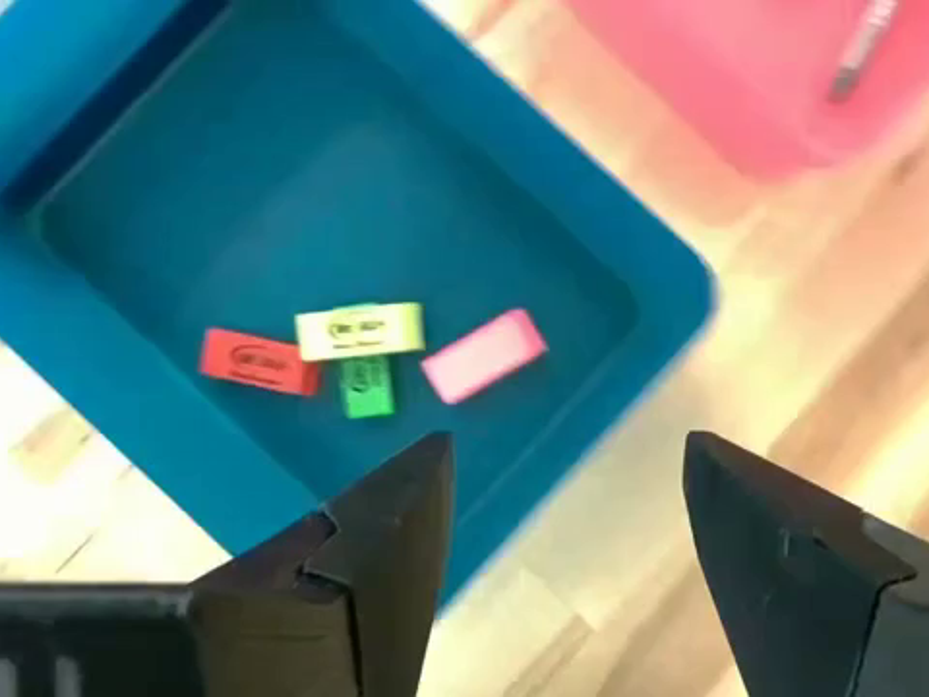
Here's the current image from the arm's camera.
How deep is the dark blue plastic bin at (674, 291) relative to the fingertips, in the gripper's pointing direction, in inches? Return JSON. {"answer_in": 5.9}
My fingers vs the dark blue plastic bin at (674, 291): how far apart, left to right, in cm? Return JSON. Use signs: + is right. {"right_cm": 5.0}
